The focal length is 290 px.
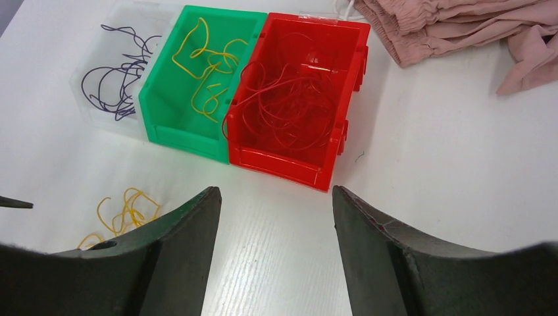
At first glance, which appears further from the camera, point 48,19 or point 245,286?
point 48,19

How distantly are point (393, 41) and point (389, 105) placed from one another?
3.33 inches

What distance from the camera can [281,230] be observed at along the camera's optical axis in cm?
32.7

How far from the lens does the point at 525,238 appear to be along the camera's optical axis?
27.3cm

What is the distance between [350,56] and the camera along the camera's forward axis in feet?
1.108

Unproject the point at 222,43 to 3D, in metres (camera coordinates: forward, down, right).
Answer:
(0.382, -0.155, -0.075)

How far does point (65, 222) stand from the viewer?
0.396 meters

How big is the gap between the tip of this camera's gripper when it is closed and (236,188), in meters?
0.213

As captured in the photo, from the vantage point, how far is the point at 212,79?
0.415 meters

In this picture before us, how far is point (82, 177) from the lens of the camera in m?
0.415

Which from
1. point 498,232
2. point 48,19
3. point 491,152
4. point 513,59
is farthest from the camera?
point 48,19

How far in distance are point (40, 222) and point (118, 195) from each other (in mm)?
128

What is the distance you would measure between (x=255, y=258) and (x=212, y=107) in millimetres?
211

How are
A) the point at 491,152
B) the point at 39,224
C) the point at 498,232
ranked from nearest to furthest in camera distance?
the point at 498,232 < the point at 491,152 < the point at 39,224

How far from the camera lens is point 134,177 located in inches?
15.54

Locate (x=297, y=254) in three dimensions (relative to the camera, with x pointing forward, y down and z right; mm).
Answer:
(315, 106, 22)

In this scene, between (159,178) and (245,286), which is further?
(159,178)

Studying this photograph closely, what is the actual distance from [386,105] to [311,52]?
0.114 m

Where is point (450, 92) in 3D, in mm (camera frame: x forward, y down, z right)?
(336, -79, 205)

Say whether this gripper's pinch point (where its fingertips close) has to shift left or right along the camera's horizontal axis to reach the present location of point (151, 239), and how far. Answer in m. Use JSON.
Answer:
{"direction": "left", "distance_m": 0.034}

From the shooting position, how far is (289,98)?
0.376m

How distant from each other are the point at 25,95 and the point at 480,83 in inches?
27.88

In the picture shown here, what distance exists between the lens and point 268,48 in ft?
1.088

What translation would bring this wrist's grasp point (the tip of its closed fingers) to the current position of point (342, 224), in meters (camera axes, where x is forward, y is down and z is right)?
(-0.024, 0.012, 0.030)

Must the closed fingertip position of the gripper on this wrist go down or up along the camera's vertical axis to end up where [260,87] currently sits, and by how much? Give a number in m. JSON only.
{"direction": "up", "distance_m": 0.100}

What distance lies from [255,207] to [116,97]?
0.277 meters
